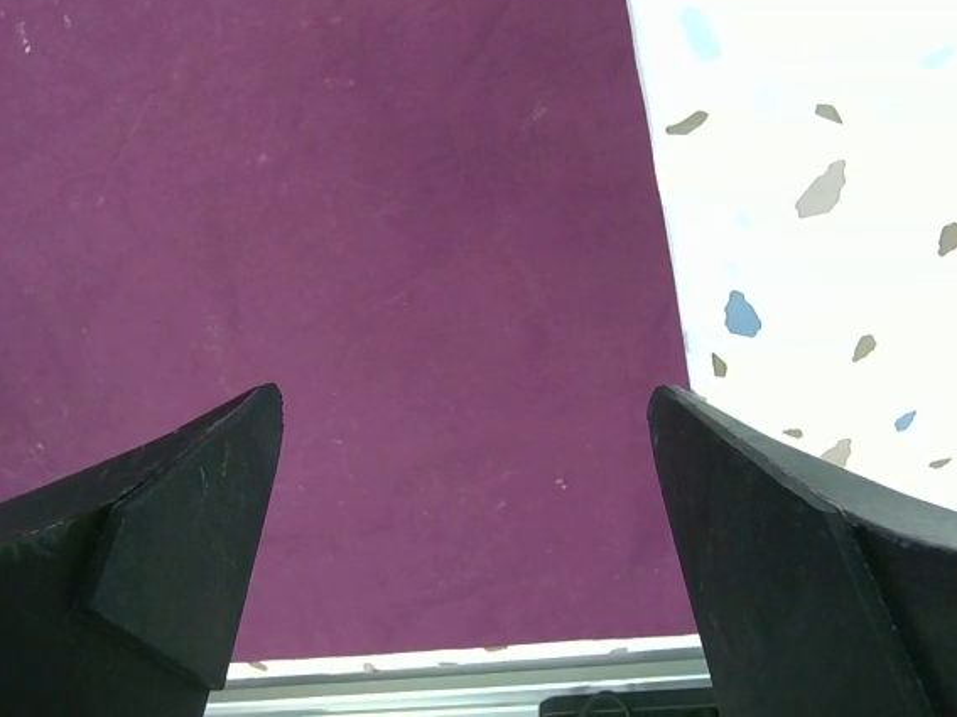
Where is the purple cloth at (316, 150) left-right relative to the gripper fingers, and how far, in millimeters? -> 55 millimeters left.
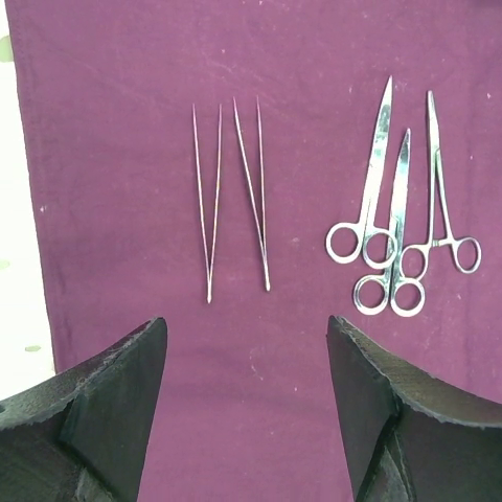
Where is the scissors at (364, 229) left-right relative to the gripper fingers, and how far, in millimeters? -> 78 millimeters right.
